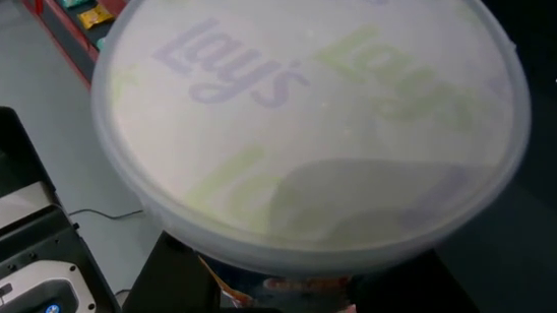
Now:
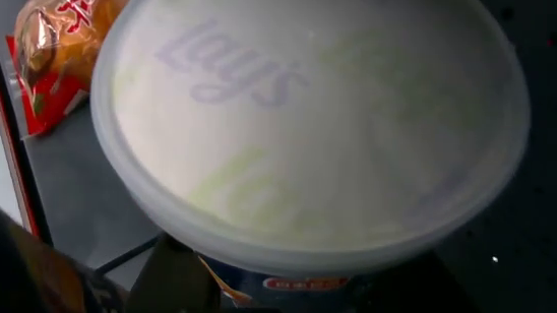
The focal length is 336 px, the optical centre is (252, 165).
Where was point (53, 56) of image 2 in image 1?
out of view
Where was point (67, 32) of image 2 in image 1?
out of view
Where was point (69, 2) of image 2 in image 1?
out of view
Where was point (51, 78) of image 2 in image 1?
out of view
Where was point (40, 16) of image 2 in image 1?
out of view
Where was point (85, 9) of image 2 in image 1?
out of view
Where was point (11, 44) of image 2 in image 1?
out of view
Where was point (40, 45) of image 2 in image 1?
out of view
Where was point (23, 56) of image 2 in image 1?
out of view
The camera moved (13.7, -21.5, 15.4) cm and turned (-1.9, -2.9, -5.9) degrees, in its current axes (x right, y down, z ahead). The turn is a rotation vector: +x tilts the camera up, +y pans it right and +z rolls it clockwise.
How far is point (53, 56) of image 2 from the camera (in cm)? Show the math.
In image 1: out of view, so can't triangulate
Depth: about 31.3 cm
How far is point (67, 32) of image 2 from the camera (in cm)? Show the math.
In image 1: out of view, so can't triangulate
Depth: about 30.6 cm
